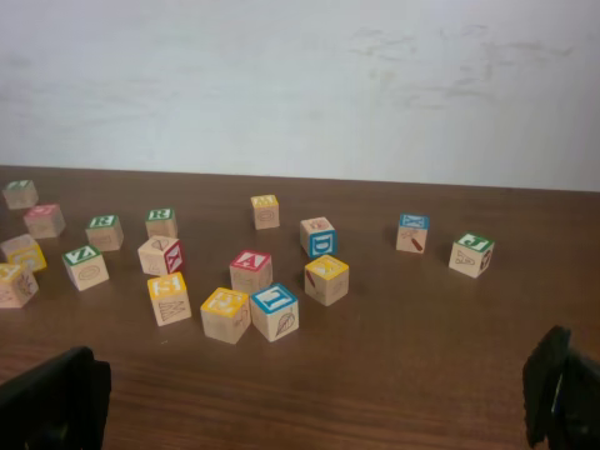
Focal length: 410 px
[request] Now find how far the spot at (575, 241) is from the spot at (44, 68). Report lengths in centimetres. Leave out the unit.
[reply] 78.0
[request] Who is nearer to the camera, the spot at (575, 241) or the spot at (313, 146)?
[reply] spot at (575, 241)
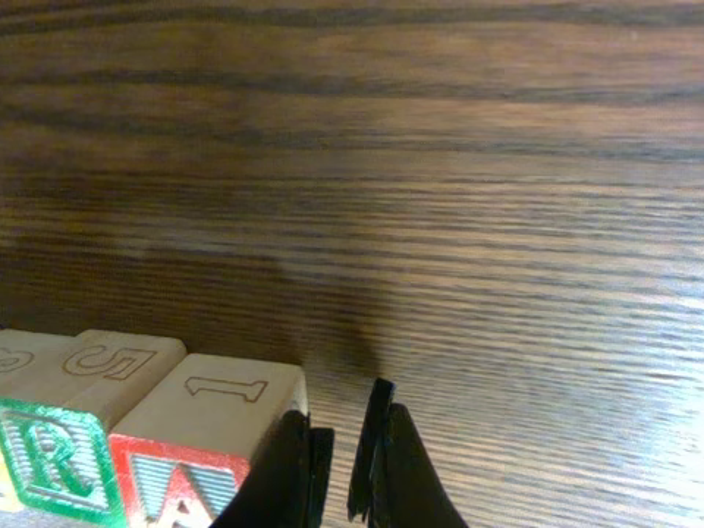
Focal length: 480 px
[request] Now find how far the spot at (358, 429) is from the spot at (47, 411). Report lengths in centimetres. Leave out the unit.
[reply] 6.6
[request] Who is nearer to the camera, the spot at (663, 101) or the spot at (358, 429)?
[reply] spot at (663, 101)
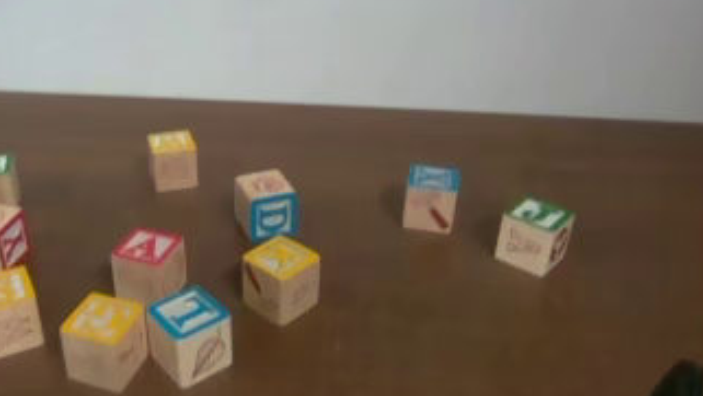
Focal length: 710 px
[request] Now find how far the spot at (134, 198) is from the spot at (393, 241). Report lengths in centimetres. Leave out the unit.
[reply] 17.9
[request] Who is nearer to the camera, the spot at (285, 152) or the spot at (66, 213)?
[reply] spot at (66, 213)
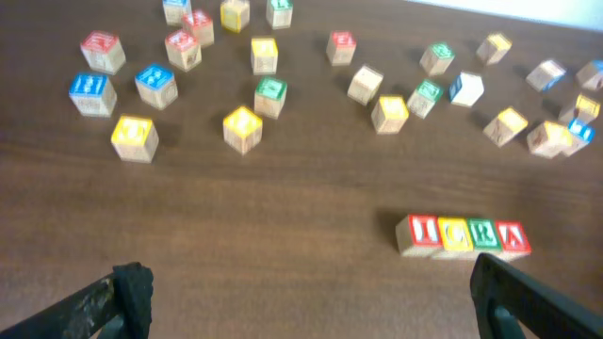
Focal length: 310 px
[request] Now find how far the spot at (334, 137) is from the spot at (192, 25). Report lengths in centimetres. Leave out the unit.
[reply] 23.6
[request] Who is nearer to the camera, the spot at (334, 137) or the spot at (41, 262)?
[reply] spot at (41, 262)
